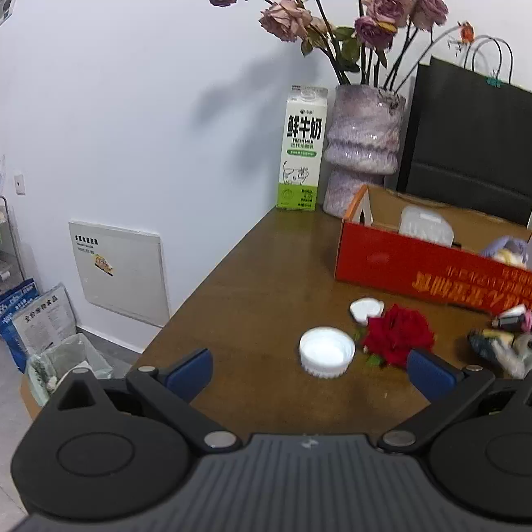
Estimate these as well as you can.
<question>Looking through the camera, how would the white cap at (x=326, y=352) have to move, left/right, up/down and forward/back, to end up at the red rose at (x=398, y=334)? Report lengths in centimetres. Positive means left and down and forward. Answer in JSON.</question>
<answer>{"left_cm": -5.6, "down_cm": -1.0, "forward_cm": 0.7}</answer>
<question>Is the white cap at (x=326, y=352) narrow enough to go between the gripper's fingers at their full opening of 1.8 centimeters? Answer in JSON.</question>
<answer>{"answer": false}</answer>
